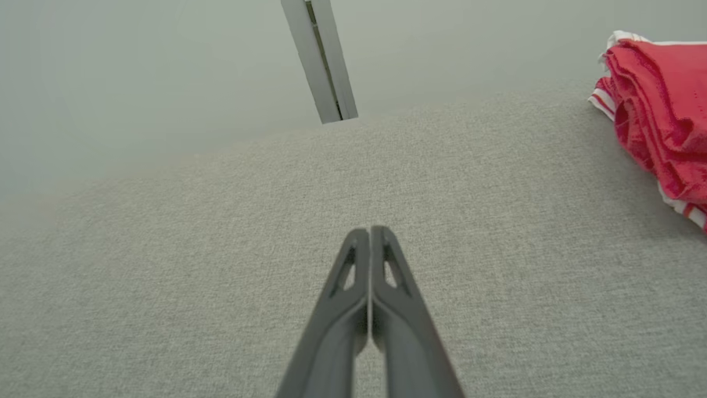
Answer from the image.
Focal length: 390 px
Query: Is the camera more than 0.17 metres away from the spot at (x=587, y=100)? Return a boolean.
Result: True
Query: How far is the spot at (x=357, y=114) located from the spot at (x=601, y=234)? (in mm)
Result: 581
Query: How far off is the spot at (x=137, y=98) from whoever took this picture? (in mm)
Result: 768
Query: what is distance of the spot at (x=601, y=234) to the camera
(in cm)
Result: 21.2
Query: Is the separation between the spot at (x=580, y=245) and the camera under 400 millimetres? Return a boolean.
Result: True
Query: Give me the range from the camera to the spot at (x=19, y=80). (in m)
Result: 0.761
